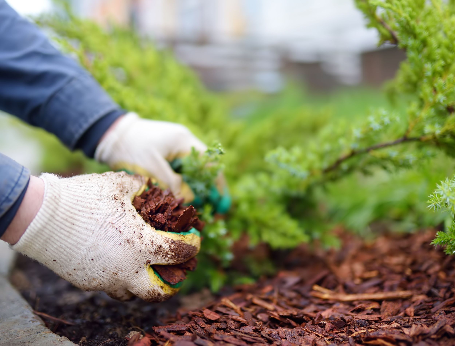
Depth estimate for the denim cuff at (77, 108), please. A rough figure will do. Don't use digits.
twenty-two inches
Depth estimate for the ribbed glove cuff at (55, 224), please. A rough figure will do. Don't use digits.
seventeen inches
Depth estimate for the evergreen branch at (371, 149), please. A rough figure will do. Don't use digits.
twenty-two inches
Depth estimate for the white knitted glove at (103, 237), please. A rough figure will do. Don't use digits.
seventeen inches
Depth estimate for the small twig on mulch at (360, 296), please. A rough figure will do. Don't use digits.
twenty inches
